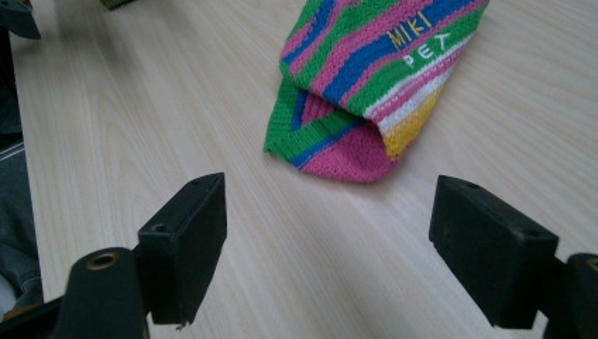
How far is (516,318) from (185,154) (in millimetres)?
208

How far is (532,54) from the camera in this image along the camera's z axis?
0.739 feet

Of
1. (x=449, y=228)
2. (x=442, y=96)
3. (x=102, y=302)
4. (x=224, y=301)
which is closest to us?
(x=102, y=302)

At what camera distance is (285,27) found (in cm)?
28.0

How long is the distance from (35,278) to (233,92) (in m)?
0.254

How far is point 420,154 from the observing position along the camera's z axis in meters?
0.197

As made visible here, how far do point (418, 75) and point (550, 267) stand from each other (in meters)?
0.162

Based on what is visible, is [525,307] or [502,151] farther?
[502,151]

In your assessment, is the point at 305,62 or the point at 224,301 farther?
the point at 305,62

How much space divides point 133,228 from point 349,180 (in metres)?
0.143

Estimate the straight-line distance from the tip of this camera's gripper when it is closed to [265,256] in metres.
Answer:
0.084

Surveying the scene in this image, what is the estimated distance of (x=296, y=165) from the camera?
199 millimetres

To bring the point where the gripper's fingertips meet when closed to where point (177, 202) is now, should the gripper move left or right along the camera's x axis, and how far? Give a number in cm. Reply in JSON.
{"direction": "left", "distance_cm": 3.9}

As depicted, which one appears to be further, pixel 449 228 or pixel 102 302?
pixel 449 228

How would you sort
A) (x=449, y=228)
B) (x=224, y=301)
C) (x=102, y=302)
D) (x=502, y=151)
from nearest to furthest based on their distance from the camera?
(x=102, y=302) → (x=449, y=228) → (x=224, y=301) → (x=502, y=151)

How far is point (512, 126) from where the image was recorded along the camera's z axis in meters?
0.198

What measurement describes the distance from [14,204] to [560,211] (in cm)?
48.0

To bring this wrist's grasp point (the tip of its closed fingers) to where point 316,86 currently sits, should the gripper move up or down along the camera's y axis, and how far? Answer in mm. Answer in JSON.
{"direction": "up", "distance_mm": 58}

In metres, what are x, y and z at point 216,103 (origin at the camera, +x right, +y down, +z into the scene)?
(-0.065, -0.052, 0.244)

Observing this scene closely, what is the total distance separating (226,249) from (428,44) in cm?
19.0

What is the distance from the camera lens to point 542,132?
0.193m

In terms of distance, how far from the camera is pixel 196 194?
8.1 centimetres

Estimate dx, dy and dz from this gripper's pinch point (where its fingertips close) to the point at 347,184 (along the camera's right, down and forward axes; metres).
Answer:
(0.022, 0.003, 0.082)

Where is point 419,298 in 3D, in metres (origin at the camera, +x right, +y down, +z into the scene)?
(0.062, 0.067, 0.157)

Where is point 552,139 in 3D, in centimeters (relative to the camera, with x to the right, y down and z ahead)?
(15.9, -1.9, 19.0)

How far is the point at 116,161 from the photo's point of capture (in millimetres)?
229

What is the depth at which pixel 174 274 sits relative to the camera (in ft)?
0.212
